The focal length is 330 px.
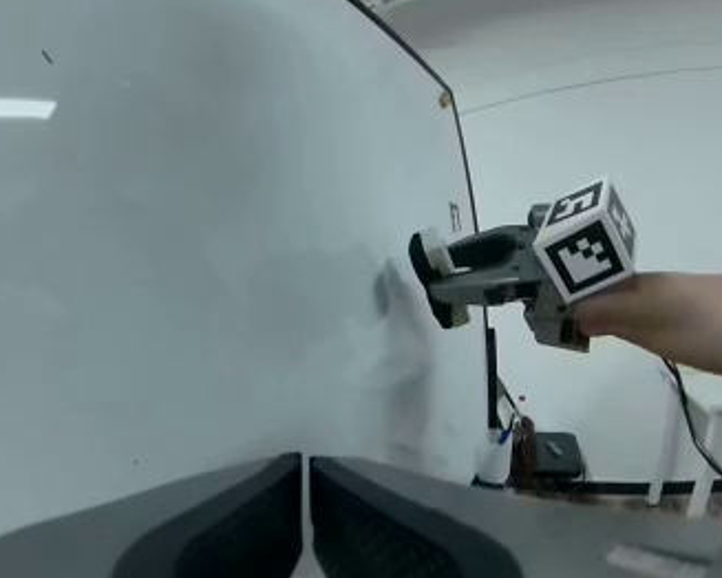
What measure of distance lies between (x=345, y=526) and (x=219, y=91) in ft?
0.94

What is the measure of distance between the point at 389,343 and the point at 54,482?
35.3 cm

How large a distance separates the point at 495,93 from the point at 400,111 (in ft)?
5.62

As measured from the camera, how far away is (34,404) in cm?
11.5

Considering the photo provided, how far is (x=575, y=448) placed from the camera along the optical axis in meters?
1.43

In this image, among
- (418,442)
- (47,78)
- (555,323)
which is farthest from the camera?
(418,442)

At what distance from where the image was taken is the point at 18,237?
4.51 inches

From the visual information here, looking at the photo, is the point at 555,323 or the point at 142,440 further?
the point at 555,323

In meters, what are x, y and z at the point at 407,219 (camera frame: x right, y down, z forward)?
(0.067, -0.099, 0.475)

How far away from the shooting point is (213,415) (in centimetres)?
20.6

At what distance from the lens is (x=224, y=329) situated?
0.22 meters

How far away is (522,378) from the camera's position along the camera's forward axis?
5.905 ft

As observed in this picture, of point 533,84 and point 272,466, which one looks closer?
point 272,466

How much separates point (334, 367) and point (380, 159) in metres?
0.27

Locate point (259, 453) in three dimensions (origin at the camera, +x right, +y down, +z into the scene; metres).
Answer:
(-0.076, 0.130, 0.236)

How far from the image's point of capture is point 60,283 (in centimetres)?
13.3

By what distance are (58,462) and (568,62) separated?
94.87 inches

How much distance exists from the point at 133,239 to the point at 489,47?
2337mm

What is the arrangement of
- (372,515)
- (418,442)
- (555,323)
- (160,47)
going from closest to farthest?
(372,515) < (160,47) < (555,323) < (418,442)

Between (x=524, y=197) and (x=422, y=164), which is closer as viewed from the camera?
(x=422, y=164)

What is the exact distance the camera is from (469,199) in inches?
29.76

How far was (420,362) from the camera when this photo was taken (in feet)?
1.56

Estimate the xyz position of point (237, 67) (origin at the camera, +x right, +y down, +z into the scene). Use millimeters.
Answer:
(-99, -193, 242)
